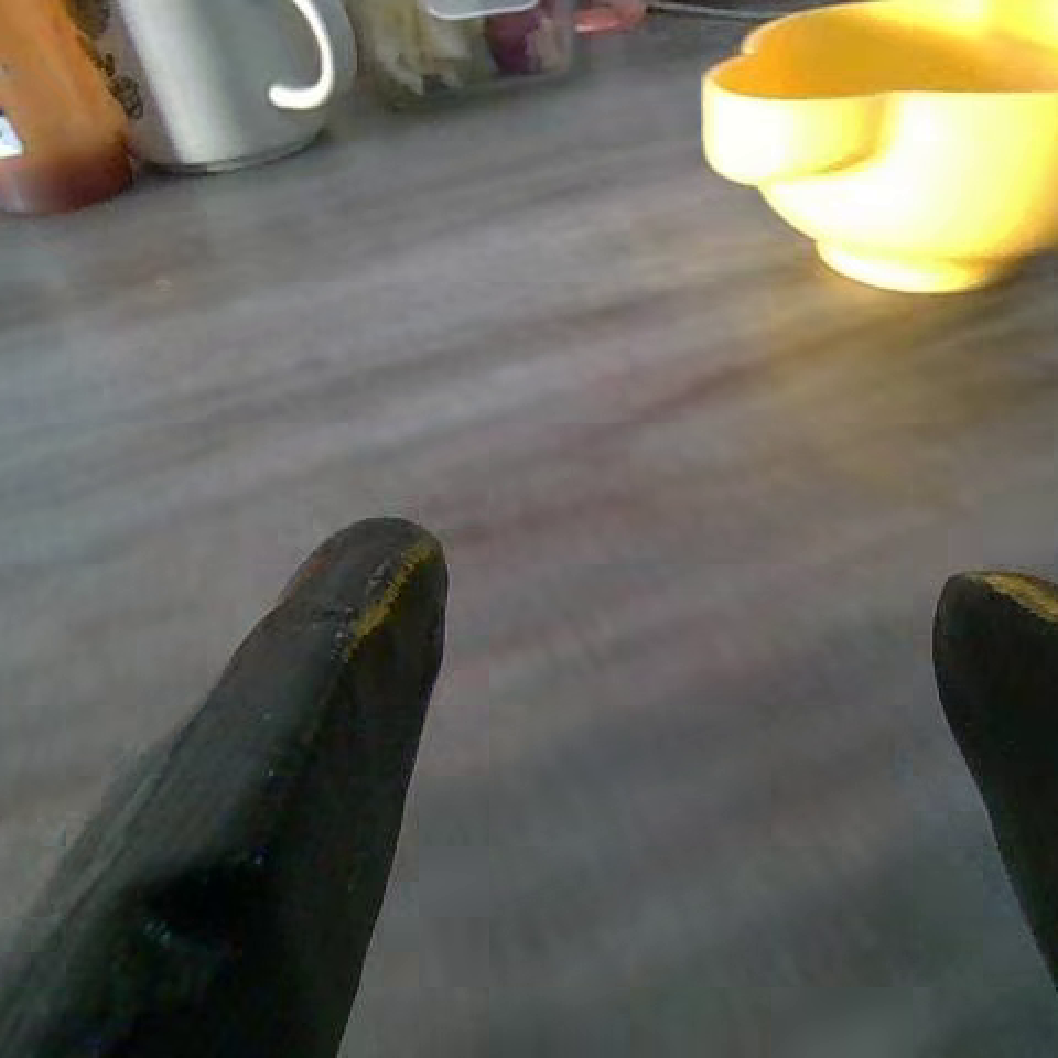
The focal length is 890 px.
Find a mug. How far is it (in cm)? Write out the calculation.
Location: (221, 82)
Edges: (109, 85), (349, 85)
Span in the image = 349 - 109 = 240 px
Real span ≈ 8.6 cm
Distance = focal length × real span / span in the image = 890 × 8.6 / 240 = 31.9 cm
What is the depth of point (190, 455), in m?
0.191
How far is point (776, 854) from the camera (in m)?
0.113
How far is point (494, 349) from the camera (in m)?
0.216
